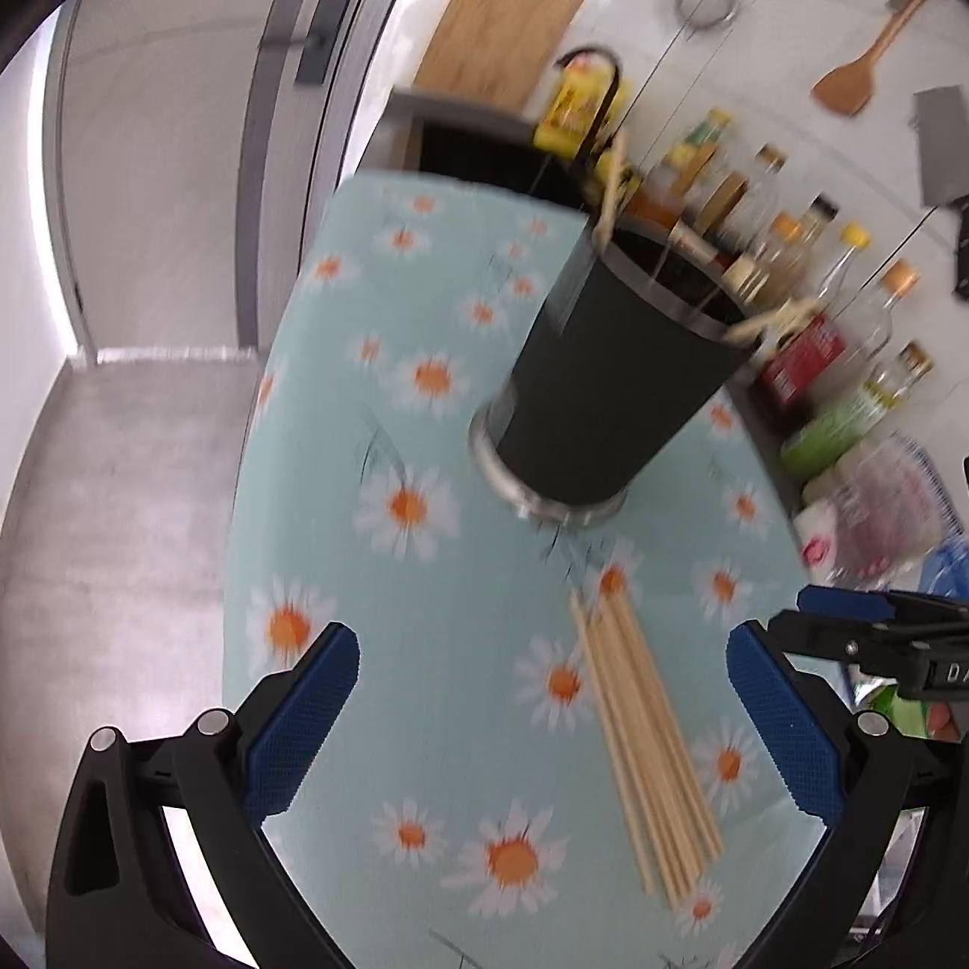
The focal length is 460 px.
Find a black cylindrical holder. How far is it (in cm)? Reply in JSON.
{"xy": [619, 358], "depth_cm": 19.8}
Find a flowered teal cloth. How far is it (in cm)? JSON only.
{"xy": [454, 826], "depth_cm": 17.8}
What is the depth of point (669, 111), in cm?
66.7
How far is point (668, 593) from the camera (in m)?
0.304
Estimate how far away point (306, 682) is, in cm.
8.1
